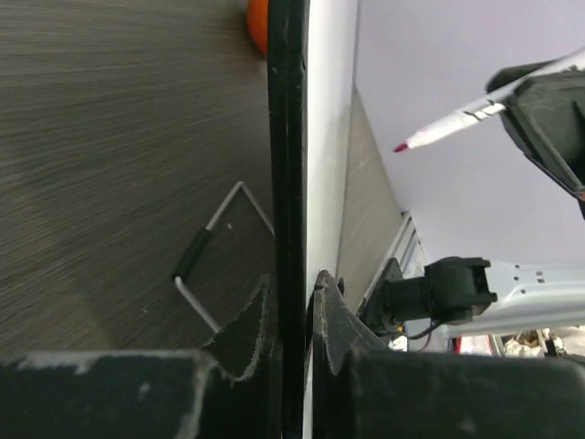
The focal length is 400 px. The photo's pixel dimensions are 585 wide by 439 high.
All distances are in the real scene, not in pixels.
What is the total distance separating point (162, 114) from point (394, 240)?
531 millimetres

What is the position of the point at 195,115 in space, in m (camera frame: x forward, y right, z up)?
(0.351, -0.083, 0.090)

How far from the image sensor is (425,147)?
31.46 inches

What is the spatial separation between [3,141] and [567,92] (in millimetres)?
289

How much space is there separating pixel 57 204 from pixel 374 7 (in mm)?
703

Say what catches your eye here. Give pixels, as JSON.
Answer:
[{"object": "wire stand", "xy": [190, 259]}]

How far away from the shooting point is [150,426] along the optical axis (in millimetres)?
36

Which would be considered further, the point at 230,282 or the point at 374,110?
the point at 374,110

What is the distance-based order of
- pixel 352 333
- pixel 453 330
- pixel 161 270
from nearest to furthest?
pixel 352 333, pixel 161 270, pixel 453 330

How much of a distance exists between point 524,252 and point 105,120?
0.808m

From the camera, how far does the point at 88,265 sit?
236 mm

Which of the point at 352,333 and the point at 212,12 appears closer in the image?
the point at 352,333

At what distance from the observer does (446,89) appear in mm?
748

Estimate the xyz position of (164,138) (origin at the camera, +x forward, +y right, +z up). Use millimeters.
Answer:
(312, -98, 62)

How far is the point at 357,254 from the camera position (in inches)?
22.89

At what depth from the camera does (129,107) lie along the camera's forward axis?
29.1 centimetres

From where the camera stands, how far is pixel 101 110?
0.887ft

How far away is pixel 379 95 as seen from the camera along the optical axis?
2.617ft
